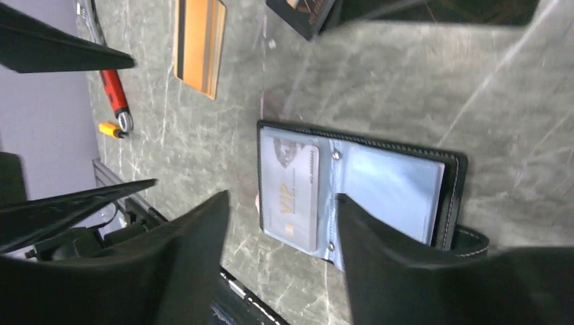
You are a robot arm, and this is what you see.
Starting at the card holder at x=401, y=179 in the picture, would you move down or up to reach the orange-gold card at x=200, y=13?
Up

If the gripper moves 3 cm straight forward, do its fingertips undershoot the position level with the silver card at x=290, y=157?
Yes

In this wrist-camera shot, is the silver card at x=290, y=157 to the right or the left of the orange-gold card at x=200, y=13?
Right

